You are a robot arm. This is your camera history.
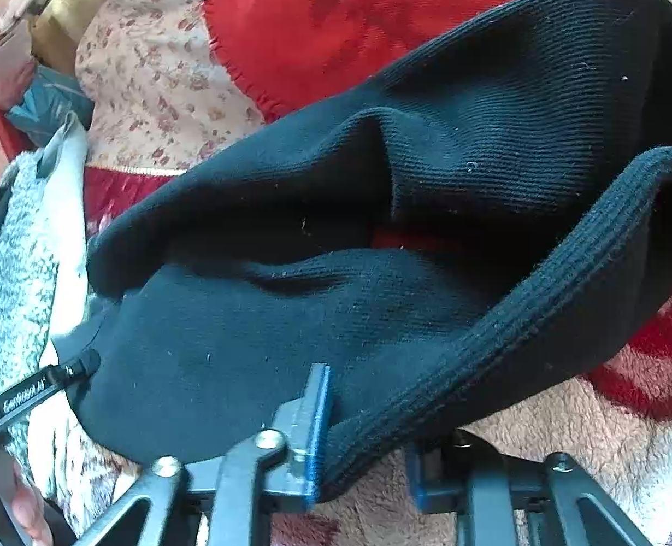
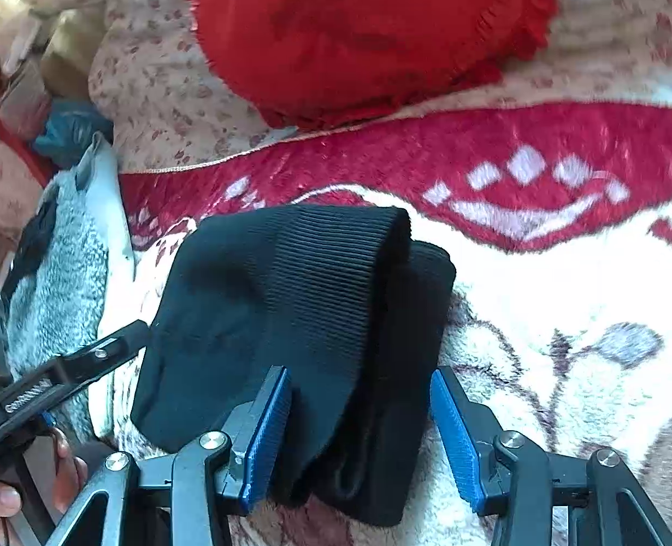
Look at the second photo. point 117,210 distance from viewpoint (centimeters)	45.8
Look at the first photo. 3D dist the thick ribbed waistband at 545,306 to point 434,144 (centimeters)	8.4
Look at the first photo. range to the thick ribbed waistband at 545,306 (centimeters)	5.4
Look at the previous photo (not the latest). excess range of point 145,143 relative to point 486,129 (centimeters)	35.1
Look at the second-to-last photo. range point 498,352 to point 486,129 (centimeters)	8.4
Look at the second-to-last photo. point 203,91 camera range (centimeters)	39.9
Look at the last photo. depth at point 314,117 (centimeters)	37.4
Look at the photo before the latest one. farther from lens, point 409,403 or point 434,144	point 434,144
